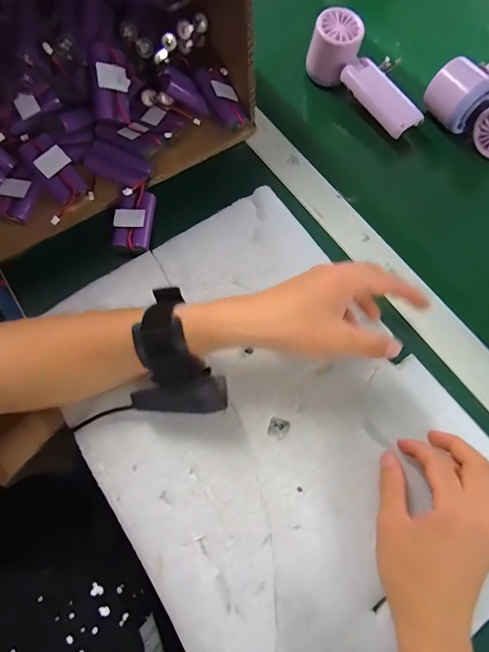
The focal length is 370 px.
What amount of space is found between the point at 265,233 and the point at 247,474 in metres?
0.23

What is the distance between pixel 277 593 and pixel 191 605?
6.3 centimetres

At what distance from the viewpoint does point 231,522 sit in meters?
0.28

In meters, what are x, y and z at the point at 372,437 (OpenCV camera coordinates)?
(0.107, 0.093, 0.305)

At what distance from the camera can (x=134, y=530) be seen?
28.4 centimetres

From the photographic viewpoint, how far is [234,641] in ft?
0.84

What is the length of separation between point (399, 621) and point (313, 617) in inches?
2.57

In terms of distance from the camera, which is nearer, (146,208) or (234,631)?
(234,631)

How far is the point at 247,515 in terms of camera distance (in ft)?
0.94

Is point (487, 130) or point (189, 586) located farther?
point (487, 130)

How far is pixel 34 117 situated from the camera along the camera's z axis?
15.34 inches

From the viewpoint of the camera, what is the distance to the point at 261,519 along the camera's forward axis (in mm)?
287

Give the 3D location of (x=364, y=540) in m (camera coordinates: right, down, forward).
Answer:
(0.093, 0.167, 0.281)

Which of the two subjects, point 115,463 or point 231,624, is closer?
point 231,624

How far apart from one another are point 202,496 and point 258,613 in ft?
0.29

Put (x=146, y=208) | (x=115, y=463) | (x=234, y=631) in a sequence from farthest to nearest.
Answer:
(x=146, y=208), (x=115, y=463), (x=234, y=631)

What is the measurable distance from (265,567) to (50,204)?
0.39 metres

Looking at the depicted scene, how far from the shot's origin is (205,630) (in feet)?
0.85

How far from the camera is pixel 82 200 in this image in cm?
39.6

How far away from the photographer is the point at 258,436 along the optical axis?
31.0cm

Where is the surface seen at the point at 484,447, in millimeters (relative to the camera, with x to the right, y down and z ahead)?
(202, 102, 306)

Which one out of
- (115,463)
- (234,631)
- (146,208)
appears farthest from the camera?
(146,208)

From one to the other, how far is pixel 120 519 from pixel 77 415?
3.60 inches
